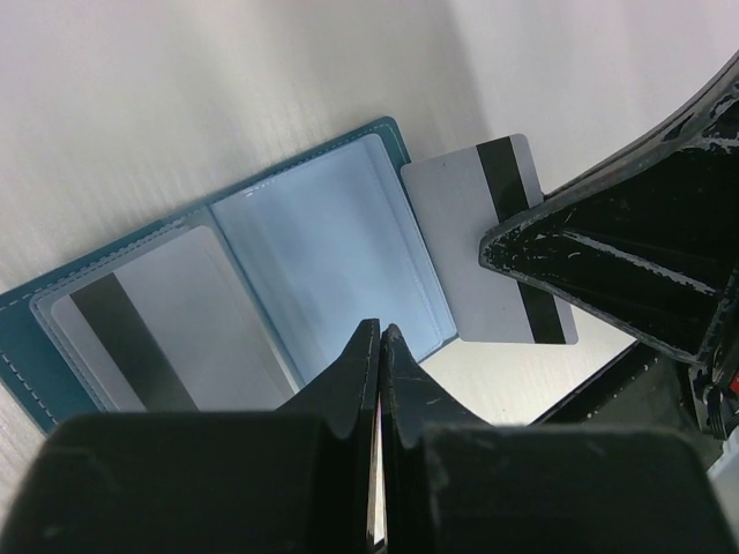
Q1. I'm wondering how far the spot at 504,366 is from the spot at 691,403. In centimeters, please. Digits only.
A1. 17.5

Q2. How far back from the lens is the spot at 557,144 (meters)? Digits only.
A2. 0.230

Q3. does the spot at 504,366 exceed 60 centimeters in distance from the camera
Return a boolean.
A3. false

